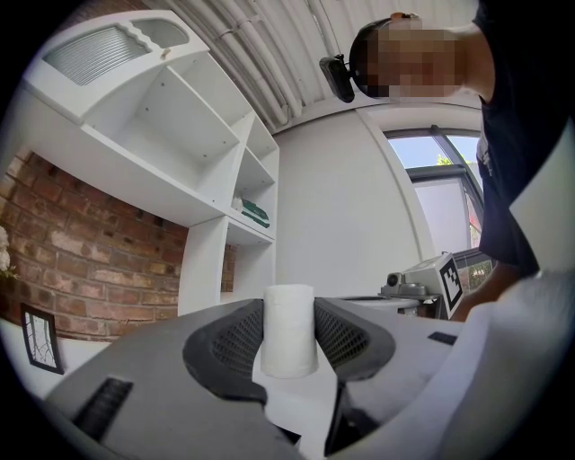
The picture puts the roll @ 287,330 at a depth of 0.092 meters.
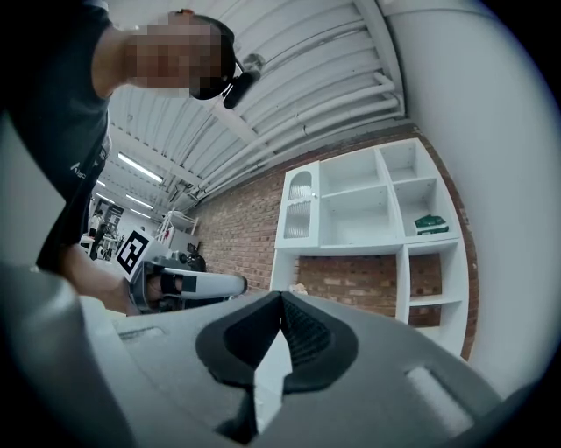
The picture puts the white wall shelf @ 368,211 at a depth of 0.829 meters.
